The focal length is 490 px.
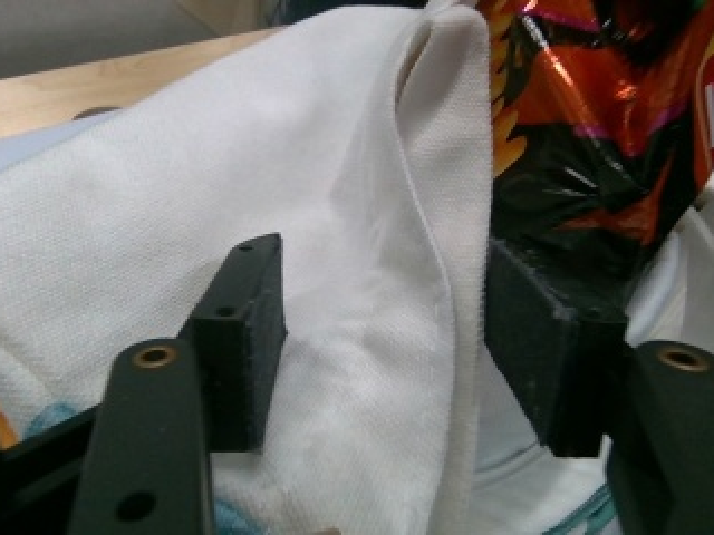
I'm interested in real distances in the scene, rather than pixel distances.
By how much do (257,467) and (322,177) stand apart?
9.5 centimetres

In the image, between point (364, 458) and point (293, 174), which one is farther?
point (293, 174)

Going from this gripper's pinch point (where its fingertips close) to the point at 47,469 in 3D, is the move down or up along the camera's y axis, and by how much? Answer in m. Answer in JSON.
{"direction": "down", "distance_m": 0.024}

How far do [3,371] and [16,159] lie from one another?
0.719 ft

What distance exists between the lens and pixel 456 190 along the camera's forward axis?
125mm

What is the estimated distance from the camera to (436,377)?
100 mm

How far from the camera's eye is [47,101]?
330 millimetres

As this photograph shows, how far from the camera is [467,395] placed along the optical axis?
10.6 centimetres

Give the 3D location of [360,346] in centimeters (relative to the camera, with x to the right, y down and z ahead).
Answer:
(0.1, 1.7, 10.5)

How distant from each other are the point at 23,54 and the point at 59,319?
6.125 feet

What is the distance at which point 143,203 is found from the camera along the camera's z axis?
125 millimetres

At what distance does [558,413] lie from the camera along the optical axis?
0.260ft

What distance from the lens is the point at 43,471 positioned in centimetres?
6.0

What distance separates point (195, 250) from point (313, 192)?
4.3 cm

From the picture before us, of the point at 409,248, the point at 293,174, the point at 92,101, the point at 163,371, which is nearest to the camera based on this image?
the point at 163,371

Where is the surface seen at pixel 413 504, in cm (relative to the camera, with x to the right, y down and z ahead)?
(1.0, 4.4, 8.9)

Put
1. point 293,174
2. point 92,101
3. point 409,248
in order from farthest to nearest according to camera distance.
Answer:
point 92,101
point 293,174
point 409,248

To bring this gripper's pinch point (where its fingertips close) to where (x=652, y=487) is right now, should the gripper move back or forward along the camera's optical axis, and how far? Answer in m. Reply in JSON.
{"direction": "back", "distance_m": 0.048}

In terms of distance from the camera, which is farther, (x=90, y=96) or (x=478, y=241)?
(x=90, y=96)

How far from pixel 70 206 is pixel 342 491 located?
9.0 centimetres

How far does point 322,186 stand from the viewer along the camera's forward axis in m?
0.152

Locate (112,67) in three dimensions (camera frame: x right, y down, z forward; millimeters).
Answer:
(-194, -158, 373)

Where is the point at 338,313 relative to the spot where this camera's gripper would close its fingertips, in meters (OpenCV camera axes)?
(-0.010, 0.009, 0.004)

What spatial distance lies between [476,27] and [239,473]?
11.3 cm

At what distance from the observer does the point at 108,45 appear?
164.4cm

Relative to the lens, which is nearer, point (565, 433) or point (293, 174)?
point (565, 433)

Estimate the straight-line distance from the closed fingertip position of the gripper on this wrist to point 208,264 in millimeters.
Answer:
46
